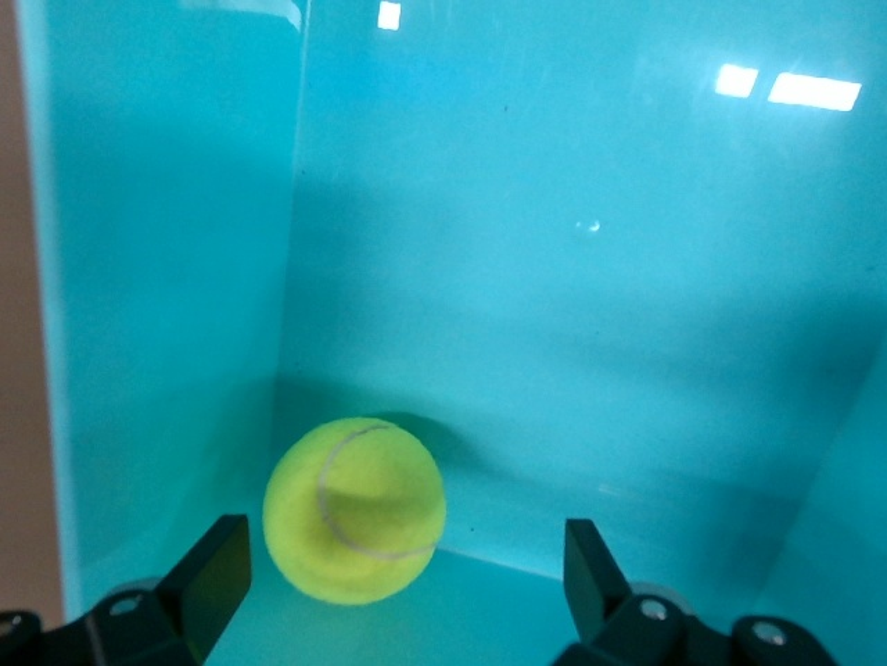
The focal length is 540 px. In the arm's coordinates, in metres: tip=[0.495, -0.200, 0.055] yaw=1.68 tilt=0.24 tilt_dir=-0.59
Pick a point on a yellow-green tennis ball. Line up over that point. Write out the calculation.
Yellow-green tennis ball: at (356, 509)
Where the gripper would land: (422, 498)
Offset right in the image ≈ -0.020 m
Offset up in the image ≈ 0.001 m
Image right, in the arm's axes = (cos(yaw), sin(yaw)) = (cos(1.68), sin(1.68)) = (-0.109, 0.994)
Image up, in the arm's axes = (-sin(yaw), cos(yaw)) = (-0.994, -0.109)
Move = offset right × image right + offset up × image up = -0.020 × (-0.109, 0.994) + 0.001 × (-0.994, -0.109) = (0.001, -0.020) m
New position = tip + move = (0.495, -0.200) + (0.001, -0.020) = (0.496, -0.220) m
Distance to move = √(0.001² + (-0.020)²) = 0.02002 m
Lined up before moving (within 0.02 m)? 0.02002 ≥ 0.02, so no
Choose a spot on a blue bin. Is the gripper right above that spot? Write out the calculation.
Blue bin: at (555, 278)
Where the gripper would land: (422, 498)
Offset right in the image ≈ 0.042 m
Offset up in the image ≈ 0.068 m
Image right, in the arm's axes = (cos(yaw), sin(yaw)) = (cos(1.68), sin(1.68)) = (-0.109, 0.994)
Image up, in the arm's axes = (-sin(yaw), cos(yaw)) = (-0.994, -0.109)
Move = offset right × image right + offset up × image up = 0.042 × (-0.109, 0.994) + 0.068 × (-0.994, -0.109) = (-0.072, 0.034) m
New position = tip + move = (0.495, -0.200) + (-0.072, 0.034) = (0.423, -0.166) m
Distance to move = √((-0.072)² + 0.034²) = 0.080 m
Lined up (within 0.02 m)? 0.080 ≥ 0.02, so no
